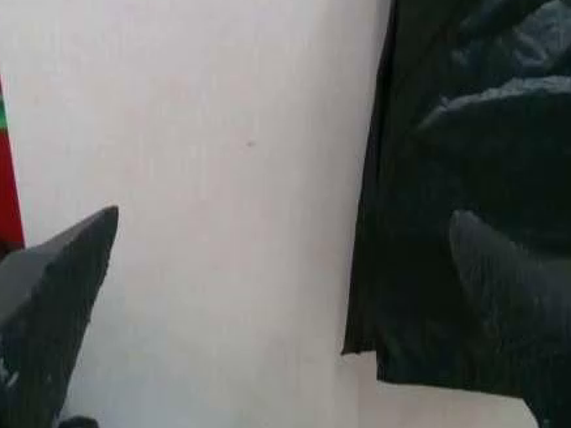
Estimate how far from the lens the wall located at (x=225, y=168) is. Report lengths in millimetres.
That's 490 millimetres.
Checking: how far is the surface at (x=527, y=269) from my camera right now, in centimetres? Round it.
Its depth is about 10 centimetres.
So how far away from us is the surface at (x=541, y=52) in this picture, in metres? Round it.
The depth is 0.42 metres.
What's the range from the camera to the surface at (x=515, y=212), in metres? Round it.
Its depth is about 0.44 metres.
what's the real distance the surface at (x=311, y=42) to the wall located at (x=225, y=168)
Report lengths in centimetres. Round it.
I'd say 14 centimetres.
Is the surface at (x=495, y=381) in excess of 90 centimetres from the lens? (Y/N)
N
